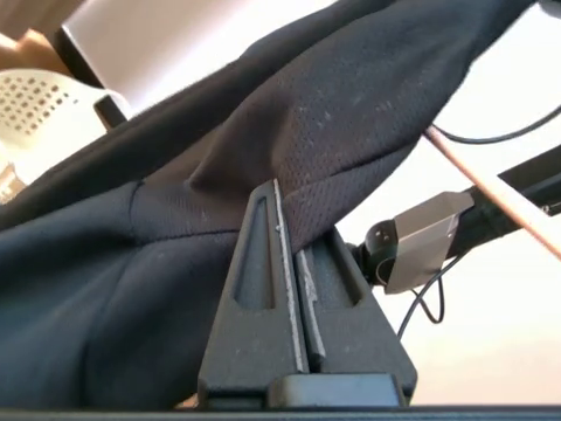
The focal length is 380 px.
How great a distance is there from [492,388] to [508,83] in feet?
3.231

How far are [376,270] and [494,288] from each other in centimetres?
87.5

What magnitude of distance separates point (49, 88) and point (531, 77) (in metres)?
1.356

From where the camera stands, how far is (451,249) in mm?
532

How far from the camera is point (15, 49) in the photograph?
53.36 inches

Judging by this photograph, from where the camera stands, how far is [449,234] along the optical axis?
20.24 inches

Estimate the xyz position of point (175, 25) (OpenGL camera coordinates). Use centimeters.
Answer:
(-40.1, 71.0, -141.5)

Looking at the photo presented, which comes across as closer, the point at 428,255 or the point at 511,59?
the point at 428,255

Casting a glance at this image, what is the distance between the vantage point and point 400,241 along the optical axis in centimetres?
53.4

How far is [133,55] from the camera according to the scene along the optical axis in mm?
1490

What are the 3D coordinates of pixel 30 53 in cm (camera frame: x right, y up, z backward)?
(-98.3, 62.1, -141.0)

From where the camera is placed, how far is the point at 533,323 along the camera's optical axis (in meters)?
1.213

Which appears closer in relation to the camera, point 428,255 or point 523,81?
point 428,255

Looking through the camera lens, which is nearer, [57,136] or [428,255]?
[428,255]

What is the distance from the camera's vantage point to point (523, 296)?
3.953 ft

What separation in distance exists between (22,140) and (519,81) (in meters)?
1.489

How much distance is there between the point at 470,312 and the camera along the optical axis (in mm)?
1268

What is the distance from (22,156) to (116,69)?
0.574 m

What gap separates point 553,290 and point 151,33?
1640 mm

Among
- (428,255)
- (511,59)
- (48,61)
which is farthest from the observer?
(48,61)

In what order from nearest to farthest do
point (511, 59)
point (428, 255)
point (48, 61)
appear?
point (428, 255), point (511, 59), point (48, 61)

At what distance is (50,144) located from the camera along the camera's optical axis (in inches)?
46.86

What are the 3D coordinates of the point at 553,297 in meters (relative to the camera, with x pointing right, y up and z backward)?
(0.819, -0.262, -1.177)
